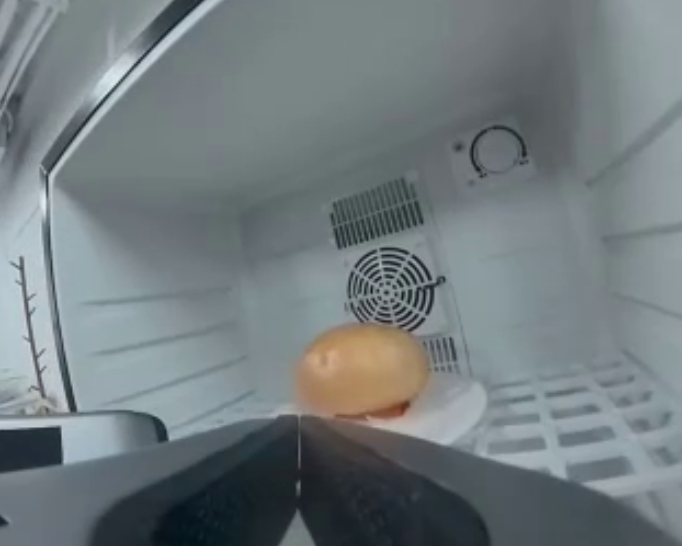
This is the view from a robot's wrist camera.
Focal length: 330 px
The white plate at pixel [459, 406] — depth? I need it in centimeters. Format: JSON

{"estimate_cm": 20.1}

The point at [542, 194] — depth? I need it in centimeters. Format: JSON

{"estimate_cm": 24.6}

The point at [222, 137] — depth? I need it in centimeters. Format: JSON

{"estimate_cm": 22.3}

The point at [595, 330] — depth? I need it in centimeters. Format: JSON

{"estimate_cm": 23.2}

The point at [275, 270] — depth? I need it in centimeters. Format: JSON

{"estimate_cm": 36.0}

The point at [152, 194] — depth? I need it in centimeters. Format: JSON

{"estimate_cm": 27.3}

